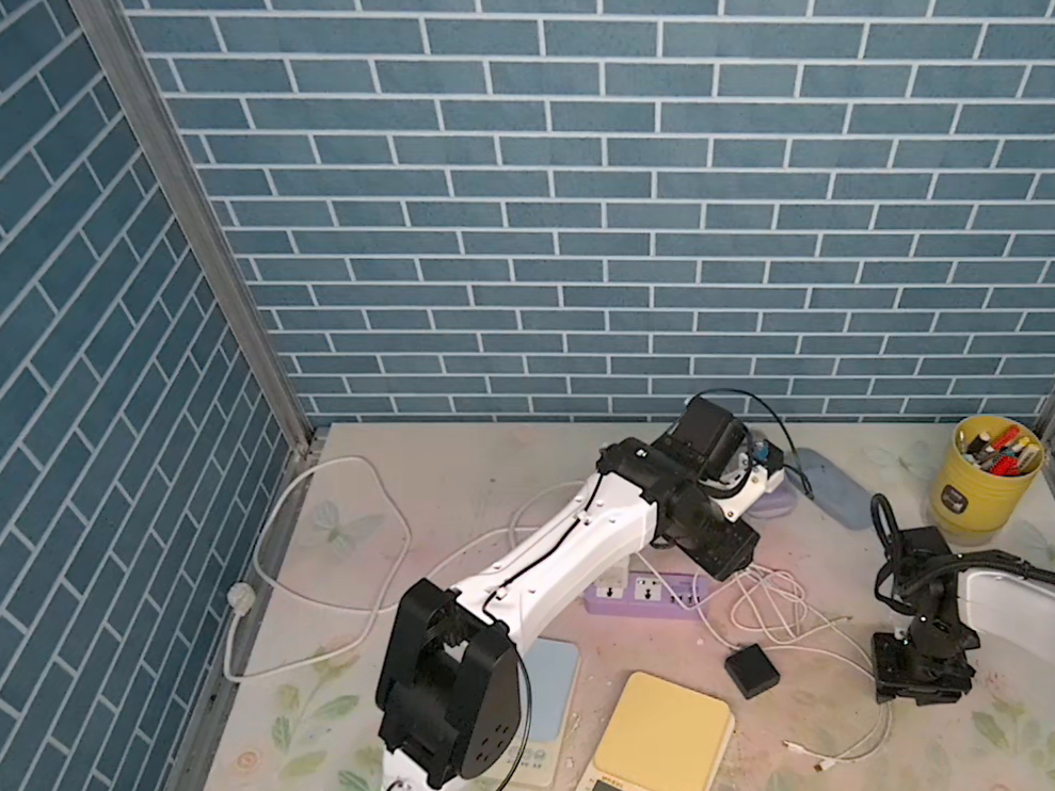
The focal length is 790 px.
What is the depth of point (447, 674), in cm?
57.6
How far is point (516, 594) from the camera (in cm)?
55.8
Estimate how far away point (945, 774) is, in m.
0.895
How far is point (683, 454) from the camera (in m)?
0.723
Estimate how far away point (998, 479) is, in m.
0.983
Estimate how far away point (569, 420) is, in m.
1.266
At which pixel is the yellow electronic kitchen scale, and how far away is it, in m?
(648, 778), 0.862 m
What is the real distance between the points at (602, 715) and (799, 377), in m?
0.589
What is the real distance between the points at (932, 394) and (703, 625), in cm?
55.0
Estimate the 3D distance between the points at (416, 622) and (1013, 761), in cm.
72.4
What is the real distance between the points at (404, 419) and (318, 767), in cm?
57.5
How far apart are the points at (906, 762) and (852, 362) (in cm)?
57.4
